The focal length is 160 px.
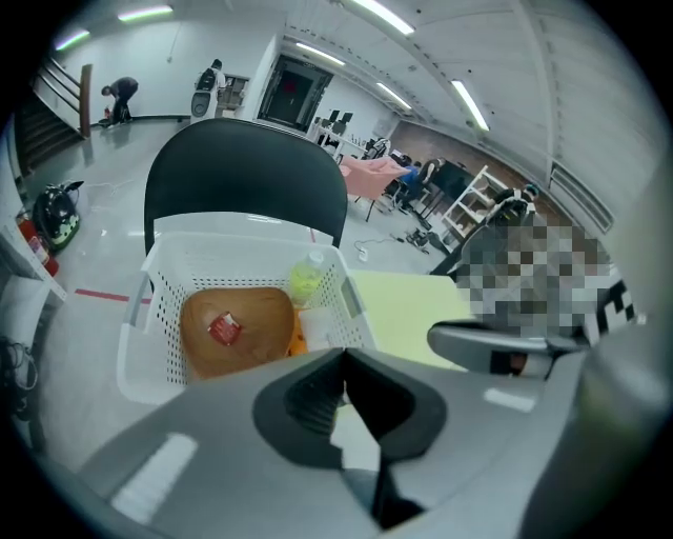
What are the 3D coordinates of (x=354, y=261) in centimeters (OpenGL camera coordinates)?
(11.8, 7.5, -141.2)

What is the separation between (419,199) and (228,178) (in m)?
4.930

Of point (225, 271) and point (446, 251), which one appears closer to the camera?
point (225, 271)

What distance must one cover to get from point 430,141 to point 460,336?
605.4 cm

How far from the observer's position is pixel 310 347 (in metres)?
0.319

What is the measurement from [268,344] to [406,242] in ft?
7.849

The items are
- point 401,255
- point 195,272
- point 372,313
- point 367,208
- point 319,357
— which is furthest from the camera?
point 367,208

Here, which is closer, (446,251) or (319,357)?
(319,357)

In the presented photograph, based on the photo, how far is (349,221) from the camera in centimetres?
188.2

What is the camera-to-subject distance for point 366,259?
4.805 ft

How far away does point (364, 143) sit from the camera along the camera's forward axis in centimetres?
266.1

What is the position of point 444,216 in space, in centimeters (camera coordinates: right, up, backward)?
(226.8, 118.9, -306.0)

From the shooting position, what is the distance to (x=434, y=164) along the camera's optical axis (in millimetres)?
3246

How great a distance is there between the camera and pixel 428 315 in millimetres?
678

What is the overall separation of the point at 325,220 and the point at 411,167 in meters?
4.327

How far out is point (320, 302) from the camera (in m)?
0.379

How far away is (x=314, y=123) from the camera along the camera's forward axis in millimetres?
4005

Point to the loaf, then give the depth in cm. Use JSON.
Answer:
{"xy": [237, 326], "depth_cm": 31.5}
